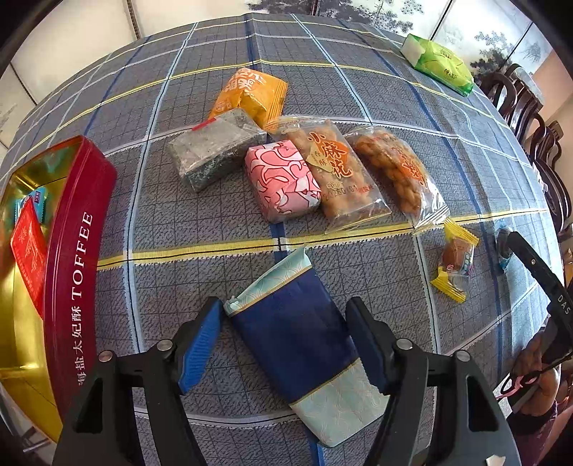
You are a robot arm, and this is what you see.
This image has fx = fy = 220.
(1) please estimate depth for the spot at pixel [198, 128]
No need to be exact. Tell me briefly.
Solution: Depth: 128 mm.
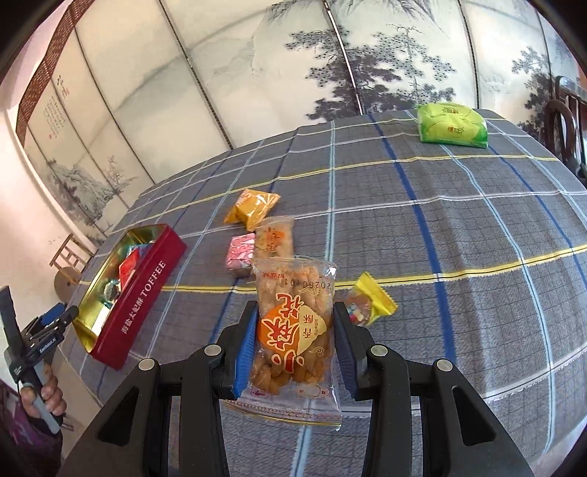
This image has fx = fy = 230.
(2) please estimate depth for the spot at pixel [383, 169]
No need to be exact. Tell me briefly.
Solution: Depth: 308 mm.
